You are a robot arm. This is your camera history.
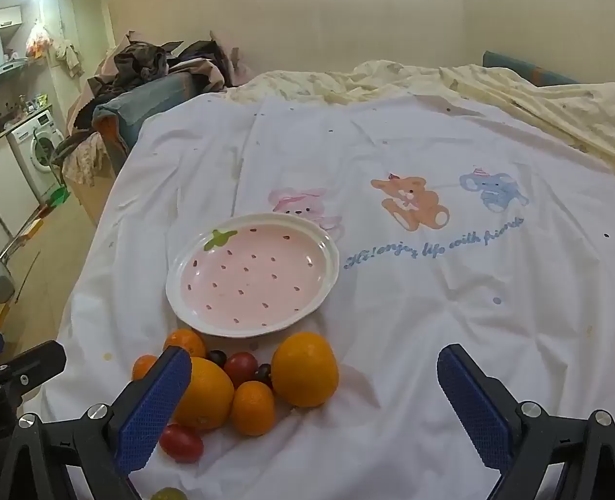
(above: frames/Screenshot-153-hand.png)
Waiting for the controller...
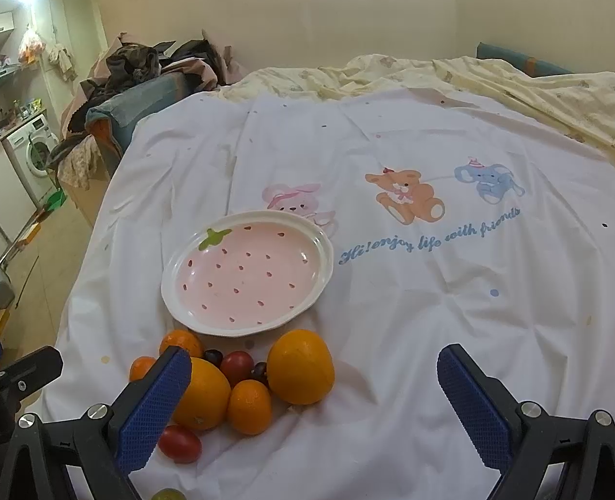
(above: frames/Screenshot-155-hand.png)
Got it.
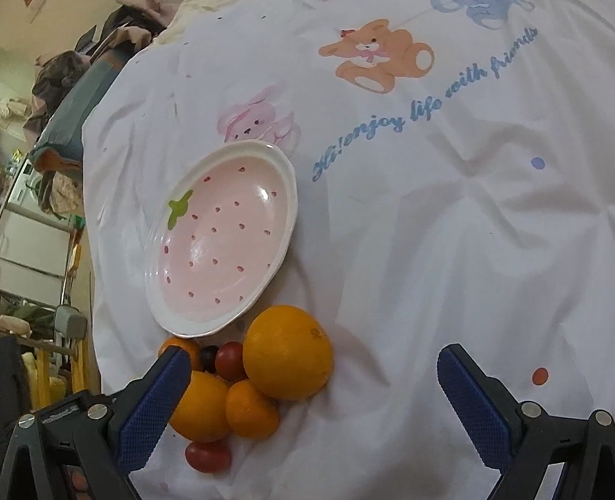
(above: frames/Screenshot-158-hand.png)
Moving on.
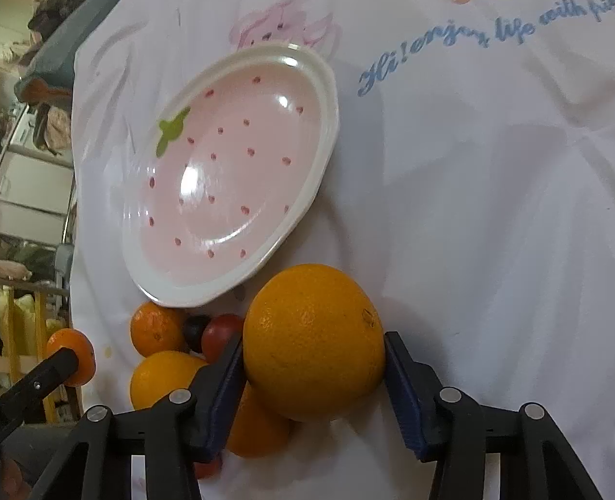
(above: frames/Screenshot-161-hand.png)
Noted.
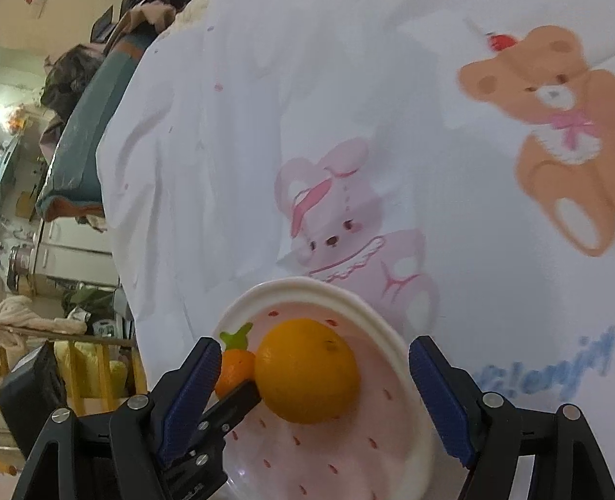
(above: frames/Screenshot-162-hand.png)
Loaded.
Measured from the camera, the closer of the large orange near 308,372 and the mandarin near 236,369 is the large orange.
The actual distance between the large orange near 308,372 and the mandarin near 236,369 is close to 5.5 cm.
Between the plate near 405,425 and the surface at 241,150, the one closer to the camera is the plate near 405,425.
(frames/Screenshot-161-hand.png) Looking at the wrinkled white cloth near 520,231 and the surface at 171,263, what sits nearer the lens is the wrinkled white cloth near 520,231.
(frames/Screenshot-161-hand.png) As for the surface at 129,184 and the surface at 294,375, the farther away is the surface at 129,184.
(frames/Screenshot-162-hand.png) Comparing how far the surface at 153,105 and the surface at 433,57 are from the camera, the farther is the surface at 153,105.
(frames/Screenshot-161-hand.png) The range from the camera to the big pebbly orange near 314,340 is 9.1 cm.
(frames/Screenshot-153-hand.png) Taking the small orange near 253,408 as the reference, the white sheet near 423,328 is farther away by 6.7 cm.
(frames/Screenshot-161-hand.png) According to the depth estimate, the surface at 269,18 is 21.5 cm from the camera.
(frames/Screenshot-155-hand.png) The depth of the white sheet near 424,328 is 25.9 cm.
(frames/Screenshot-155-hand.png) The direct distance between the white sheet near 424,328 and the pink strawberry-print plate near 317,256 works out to 14.5 cm.
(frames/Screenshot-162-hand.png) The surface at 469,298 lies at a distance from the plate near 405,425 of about 7.8 cm.
